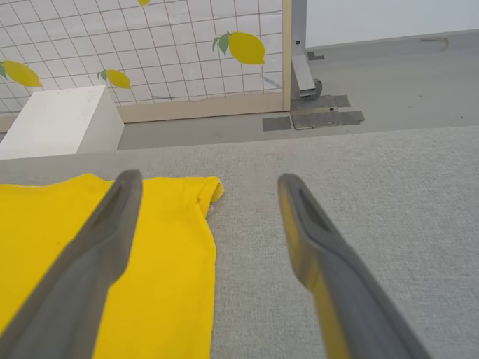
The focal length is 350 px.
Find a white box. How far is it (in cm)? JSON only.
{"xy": [58, 124], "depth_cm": 81.6}
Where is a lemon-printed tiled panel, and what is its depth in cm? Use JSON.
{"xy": [30, 4], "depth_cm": 75.4}
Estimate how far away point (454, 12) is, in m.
0.84
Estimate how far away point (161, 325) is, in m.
0.25
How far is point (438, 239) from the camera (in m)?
0.26
